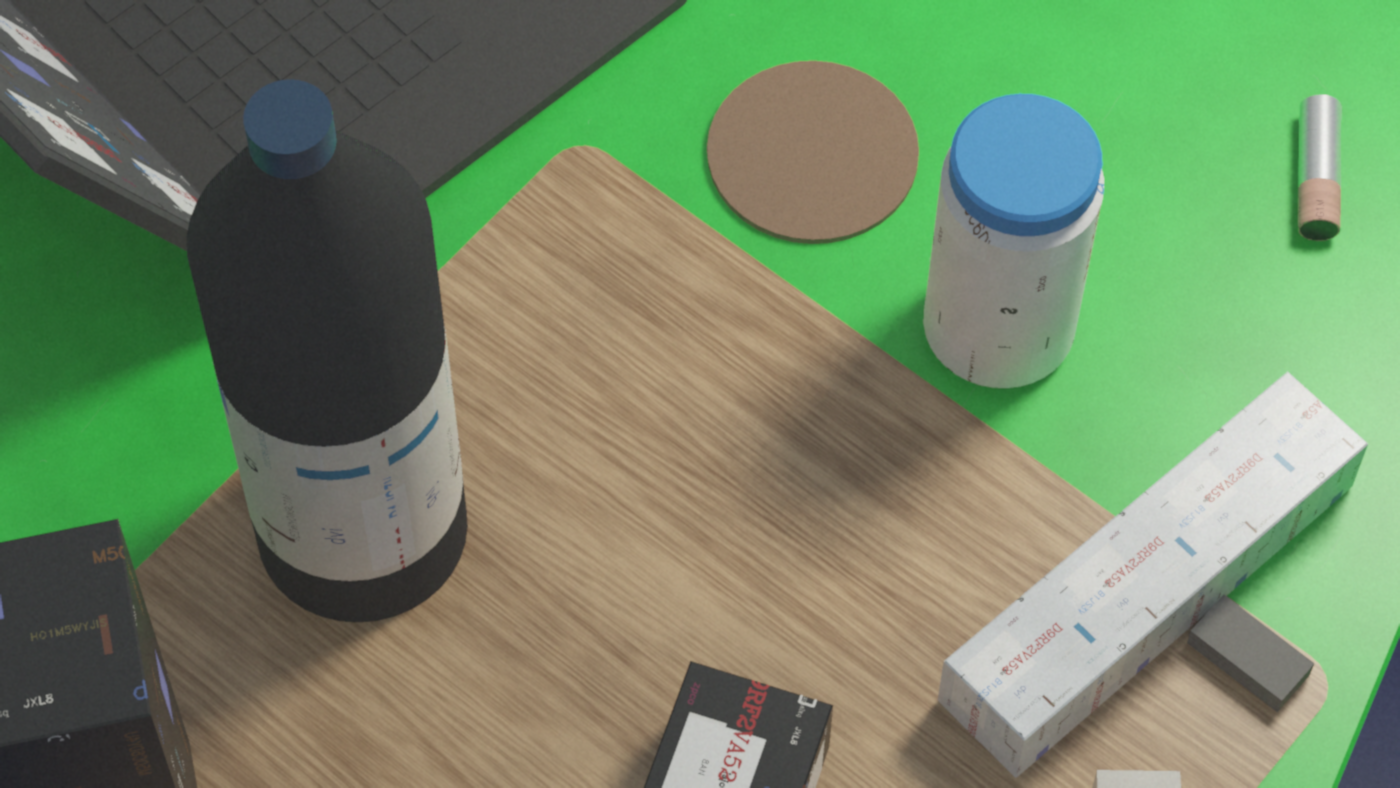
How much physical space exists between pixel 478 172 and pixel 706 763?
0.318 meters

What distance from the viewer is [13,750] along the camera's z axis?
1.182 m

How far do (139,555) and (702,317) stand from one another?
10.23 inches

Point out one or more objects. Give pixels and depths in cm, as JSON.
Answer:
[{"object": "jar", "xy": [1013, 240], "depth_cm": 137.1}, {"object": "box", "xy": [1150, 574], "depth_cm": 139.1}]

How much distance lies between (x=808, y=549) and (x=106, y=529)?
339mm

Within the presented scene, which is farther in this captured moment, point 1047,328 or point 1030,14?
point 1030,14

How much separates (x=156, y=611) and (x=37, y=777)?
0.735 feet

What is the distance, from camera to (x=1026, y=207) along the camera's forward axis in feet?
4.457

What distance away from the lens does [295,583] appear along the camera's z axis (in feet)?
4.613

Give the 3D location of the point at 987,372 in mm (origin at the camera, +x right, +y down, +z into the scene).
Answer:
(121, -9, 1461)

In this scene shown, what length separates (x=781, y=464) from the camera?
1.459 m

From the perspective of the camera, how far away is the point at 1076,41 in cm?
156.3

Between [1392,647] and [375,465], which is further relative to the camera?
[1392,647]

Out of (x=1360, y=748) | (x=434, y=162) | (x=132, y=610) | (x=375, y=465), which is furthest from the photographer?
(x=1360, y=748)

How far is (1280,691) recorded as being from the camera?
4.582 feet

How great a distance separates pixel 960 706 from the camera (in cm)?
139.0

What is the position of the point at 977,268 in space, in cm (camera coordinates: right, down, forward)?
(11.2, -5.0, 139.4)

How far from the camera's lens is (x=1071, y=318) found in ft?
4.741
